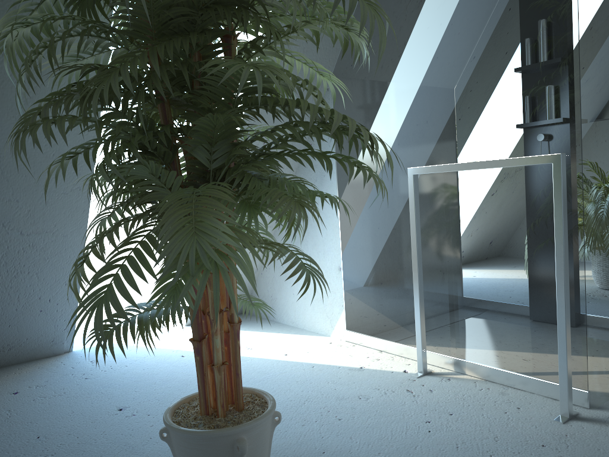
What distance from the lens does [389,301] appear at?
2.48 metres

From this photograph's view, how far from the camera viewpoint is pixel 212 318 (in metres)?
1.27

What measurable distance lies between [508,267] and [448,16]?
1.00 m

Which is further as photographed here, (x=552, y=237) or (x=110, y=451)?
(x=552, y=237)

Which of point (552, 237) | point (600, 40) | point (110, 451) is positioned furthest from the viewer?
point (600, 40)

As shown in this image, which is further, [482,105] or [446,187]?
[446,187]

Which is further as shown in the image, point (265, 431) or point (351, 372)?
point (351, 372)

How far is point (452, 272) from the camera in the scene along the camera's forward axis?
7.15ft

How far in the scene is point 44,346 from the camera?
2.75m

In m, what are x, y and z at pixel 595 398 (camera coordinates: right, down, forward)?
(1.02, 0.60, 1.86)

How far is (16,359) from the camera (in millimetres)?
2709

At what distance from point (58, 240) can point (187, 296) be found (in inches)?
61.3

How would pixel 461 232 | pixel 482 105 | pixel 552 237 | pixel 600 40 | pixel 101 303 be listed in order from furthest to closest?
pixel 600 40 > pixel 461 232 > pixel 482 105 > pixel 552 237 > pixel 101 303

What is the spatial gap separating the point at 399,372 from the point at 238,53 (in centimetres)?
155

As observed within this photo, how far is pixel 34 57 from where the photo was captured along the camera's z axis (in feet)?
3.89

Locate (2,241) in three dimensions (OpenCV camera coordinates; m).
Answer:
(-1.29, 0.06, 2.25)

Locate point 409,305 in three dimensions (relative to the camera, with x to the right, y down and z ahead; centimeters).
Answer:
(47, 35, 238)

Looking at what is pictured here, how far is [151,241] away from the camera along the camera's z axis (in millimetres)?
1128

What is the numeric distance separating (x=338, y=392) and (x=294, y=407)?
207 mm

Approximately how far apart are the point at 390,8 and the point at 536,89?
80cm

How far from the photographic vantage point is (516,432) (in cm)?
165

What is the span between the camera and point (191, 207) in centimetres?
120

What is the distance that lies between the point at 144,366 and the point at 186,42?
1.85 meters
